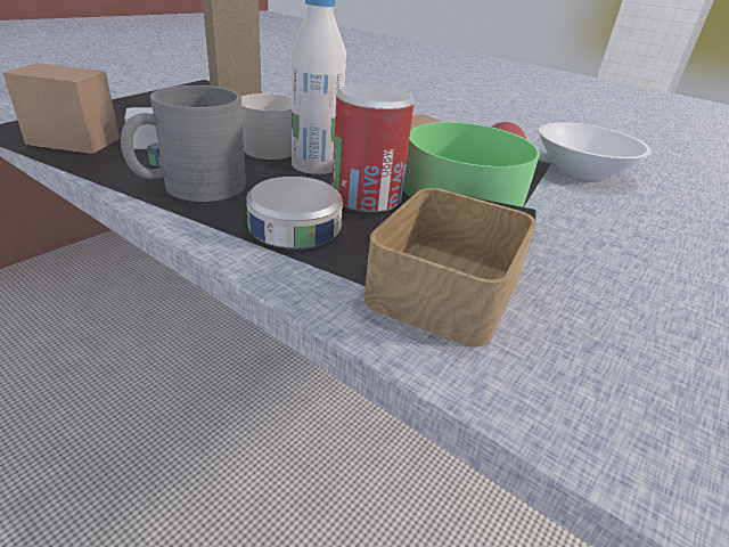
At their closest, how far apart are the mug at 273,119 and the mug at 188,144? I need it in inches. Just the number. 1.9
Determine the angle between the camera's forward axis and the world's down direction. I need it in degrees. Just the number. 56
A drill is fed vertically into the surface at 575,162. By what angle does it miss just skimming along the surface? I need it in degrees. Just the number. 40
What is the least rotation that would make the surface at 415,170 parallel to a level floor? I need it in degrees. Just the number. 89
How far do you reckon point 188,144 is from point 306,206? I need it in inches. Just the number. 5.3
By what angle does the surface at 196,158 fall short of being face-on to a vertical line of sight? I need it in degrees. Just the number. 90
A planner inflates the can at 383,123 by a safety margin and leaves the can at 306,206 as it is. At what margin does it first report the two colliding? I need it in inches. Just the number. 0.8
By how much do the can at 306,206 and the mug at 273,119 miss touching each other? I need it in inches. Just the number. 5.0
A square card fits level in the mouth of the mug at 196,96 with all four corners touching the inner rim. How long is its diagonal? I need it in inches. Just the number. 2.9
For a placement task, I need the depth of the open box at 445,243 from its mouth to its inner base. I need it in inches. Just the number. 2.0
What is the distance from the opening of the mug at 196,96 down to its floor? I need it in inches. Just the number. 3.3
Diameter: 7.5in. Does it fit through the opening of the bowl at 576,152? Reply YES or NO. NO
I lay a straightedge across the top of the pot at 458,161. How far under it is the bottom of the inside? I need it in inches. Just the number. 2.0
